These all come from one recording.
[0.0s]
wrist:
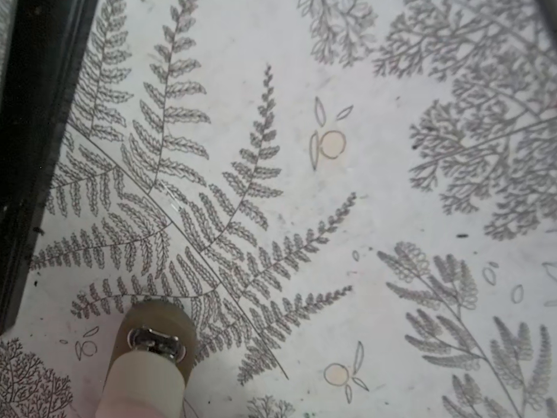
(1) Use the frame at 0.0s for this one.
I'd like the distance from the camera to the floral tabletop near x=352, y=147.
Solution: Around 0.126 meters
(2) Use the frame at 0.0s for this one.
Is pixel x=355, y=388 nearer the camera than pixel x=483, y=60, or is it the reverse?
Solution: Pixel x=483, y=60
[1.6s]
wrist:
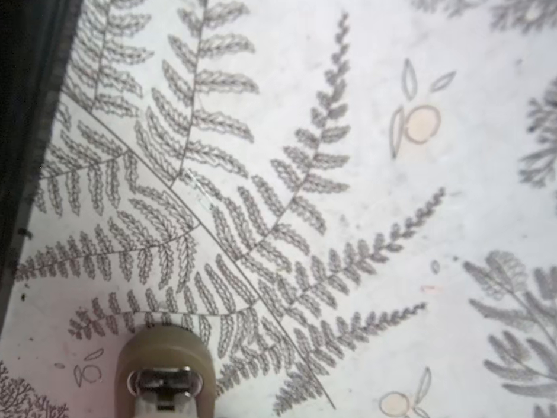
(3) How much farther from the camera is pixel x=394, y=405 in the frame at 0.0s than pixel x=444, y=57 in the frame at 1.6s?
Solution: 0.058 meters
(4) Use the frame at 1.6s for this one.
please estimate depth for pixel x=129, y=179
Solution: Around 0.091 meters
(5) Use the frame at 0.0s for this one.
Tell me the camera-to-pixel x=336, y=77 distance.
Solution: Around 0.120 meters
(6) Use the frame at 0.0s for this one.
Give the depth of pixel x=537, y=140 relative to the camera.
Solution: Around 0.133 meters
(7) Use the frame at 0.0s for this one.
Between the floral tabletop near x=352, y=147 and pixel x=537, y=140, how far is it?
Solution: Around 0.048 meters
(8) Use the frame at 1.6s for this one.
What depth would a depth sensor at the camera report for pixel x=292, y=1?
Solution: Around 0.085 meters
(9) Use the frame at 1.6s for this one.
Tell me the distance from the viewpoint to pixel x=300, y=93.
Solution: Around 0.092 meters
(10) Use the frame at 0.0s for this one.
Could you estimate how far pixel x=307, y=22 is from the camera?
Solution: Around 0.115 meters
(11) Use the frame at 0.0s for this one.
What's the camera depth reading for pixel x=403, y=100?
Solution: Around 0.124 meters
